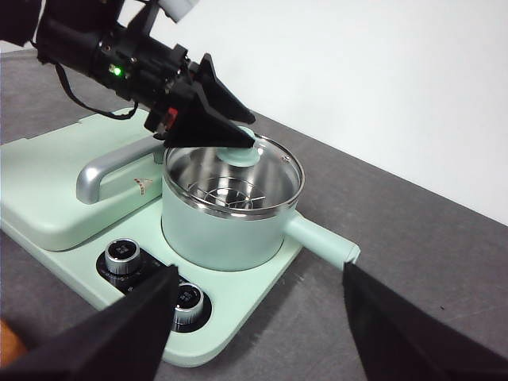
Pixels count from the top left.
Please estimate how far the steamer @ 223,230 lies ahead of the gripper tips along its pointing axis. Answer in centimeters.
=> 21.2 cm more.
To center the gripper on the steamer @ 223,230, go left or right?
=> Left, as far as I can tell.
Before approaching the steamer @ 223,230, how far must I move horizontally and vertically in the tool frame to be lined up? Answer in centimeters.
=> It's 3.7 cm left and 9.5 cm down in the gripper's frame.
